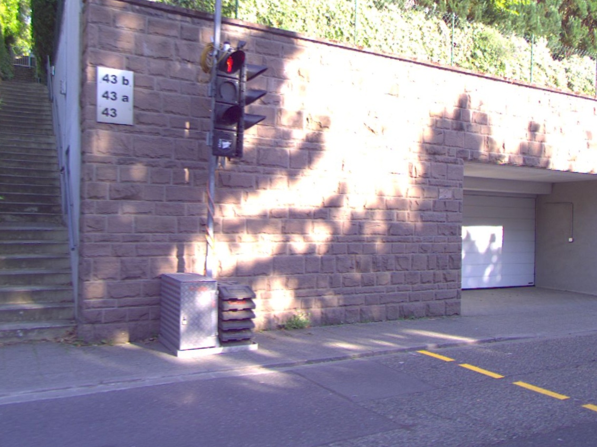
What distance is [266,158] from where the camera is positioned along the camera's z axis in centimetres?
683

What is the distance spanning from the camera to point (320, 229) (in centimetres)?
729

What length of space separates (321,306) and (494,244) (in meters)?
6.96

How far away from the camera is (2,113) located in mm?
12735

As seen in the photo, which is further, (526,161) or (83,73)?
(526,161)

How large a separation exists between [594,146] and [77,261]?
9.81 m

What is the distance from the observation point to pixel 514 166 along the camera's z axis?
34.0 ft

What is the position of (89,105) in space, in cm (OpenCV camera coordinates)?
(-234, -128, 569)

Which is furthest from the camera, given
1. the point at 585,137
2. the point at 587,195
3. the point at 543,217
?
the point at 543,217

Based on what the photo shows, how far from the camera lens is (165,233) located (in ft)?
20.3

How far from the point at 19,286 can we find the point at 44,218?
9.07 ft

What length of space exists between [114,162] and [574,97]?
8775mm

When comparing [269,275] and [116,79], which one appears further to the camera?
[269,275]

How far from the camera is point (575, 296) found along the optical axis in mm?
10994

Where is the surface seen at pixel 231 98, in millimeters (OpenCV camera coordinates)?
(-755, -1336, 5723)

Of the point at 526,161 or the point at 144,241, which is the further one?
the point at 526,161

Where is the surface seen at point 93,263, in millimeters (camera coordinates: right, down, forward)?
(-2325, 433, 5746)

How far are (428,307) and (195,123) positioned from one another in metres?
4.60

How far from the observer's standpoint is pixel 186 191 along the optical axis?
6.28 metres

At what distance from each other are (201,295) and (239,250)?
1218 mm

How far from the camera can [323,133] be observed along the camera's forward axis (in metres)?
7.35

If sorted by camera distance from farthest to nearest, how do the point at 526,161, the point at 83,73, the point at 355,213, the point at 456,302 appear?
the point at 526,161 → the point at 456,302 → the point at 355,213 → the point at 83,73

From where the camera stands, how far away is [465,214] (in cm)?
1230
